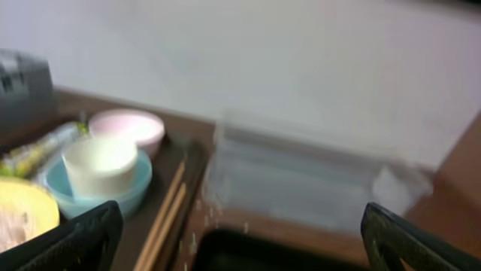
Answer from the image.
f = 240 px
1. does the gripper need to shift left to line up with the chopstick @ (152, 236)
yes
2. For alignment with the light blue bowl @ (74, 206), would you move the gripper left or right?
left
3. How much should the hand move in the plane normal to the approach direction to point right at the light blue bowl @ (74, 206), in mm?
left by 184 / down by 114
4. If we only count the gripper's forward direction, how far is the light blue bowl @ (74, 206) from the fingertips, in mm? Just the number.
139
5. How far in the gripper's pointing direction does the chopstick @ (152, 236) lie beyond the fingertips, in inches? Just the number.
5.5
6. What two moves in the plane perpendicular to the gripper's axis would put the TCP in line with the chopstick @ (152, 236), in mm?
left by 102 / down by 159
